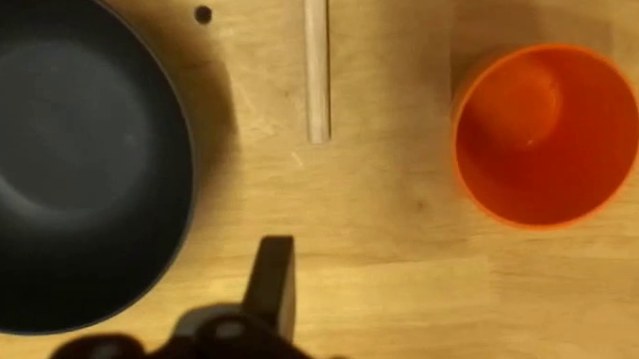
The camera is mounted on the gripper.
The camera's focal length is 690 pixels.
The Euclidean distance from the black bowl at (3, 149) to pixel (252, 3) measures sixteen centimetres.
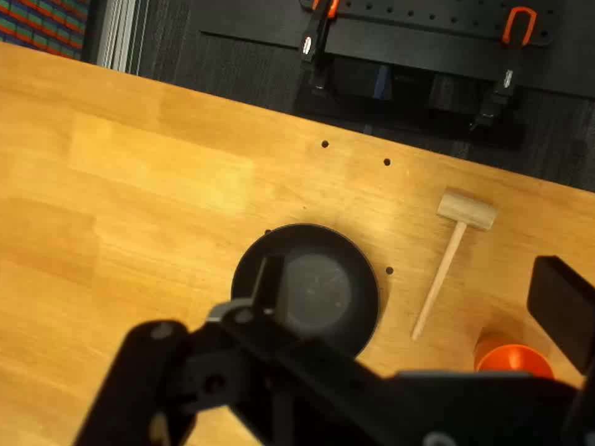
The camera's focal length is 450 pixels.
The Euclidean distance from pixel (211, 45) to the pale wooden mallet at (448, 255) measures one hundred twenty-six centimetres.
